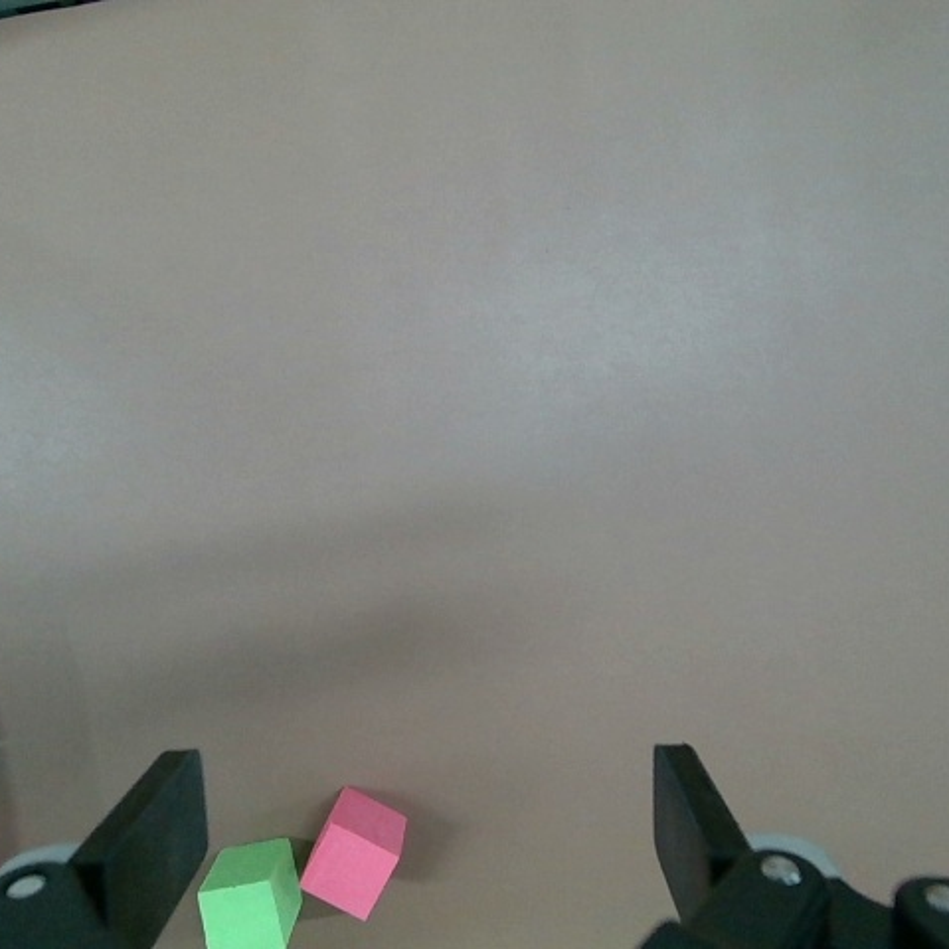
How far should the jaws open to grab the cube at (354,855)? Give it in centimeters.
Just about 6 centimeters.
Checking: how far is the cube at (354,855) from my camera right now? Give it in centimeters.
I'd estimate 58 centimeters.
